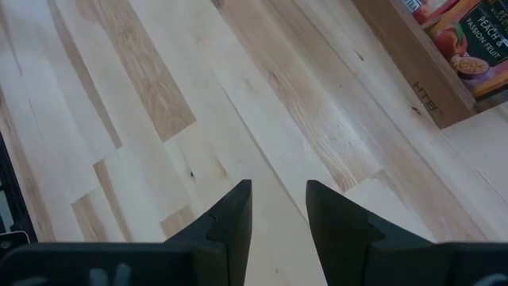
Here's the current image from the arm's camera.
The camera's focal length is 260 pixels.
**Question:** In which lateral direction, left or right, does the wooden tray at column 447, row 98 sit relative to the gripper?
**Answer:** right

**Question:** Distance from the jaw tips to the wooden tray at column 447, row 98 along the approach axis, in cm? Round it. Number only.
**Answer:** 12

